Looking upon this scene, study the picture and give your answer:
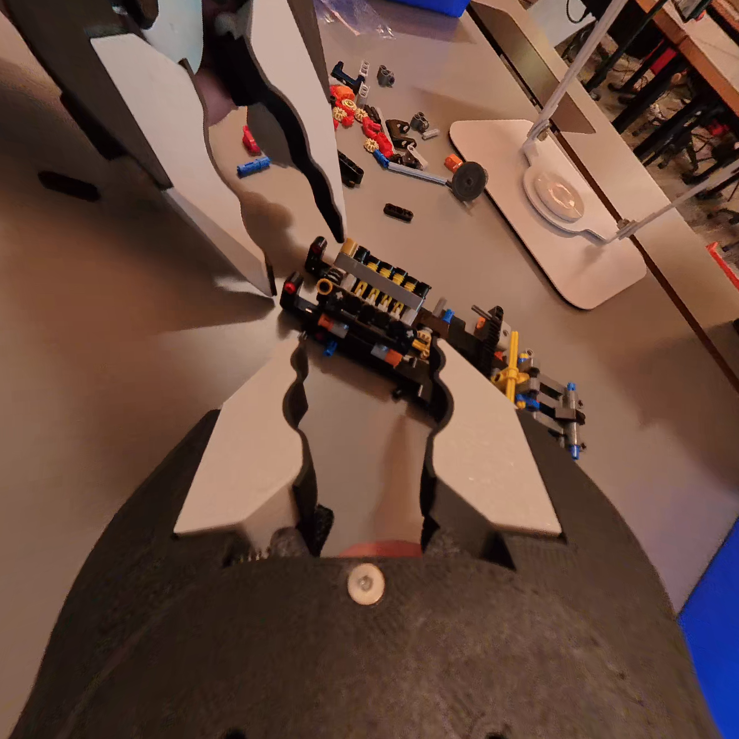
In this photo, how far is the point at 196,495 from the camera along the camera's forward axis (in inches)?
2.62

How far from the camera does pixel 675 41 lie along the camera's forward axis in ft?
3.53

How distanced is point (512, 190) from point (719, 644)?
352mm

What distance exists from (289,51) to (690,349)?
42.4cm

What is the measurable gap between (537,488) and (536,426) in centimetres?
2.1

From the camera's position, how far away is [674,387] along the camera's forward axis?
284 mm

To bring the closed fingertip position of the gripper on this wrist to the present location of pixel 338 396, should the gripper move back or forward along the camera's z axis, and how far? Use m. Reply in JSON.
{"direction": "forward", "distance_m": 0.019}

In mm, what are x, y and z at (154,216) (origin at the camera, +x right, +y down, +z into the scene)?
(-118, -84, 171)

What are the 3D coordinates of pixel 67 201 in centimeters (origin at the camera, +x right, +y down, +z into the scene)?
(-15.3, -8.5, 15.7)

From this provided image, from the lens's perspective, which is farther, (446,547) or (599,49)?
(599,49)

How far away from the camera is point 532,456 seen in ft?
0.25

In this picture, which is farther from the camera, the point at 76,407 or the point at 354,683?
the point at 76,407

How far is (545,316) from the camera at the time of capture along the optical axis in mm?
257

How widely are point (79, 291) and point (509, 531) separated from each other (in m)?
0.20

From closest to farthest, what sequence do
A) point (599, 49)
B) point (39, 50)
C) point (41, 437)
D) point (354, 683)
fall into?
point (354, 683), point (39, 50), point (41, 437), point (599, 49)

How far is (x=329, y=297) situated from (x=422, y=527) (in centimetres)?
12.7

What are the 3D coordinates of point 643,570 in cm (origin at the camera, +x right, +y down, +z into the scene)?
(4.9, 3.6, 5.5)

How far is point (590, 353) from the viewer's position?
259 millimetres

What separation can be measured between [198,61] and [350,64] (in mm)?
225

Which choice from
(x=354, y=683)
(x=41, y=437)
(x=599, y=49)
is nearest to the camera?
(x=354, y=683)

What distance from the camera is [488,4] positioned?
47.0 cm

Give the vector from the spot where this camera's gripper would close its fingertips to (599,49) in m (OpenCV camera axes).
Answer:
(2.165, -2.994, 2.762)

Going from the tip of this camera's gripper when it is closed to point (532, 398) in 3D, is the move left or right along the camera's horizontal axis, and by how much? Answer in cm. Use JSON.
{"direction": "right", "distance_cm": 9.8}

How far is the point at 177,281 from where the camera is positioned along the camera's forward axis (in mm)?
163

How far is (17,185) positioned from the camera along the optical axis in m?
0.15

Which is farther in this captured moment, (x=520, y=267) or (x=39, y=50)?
(x=520, y=267)

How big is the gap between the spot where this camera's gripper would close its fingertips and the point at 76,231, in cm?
15.5
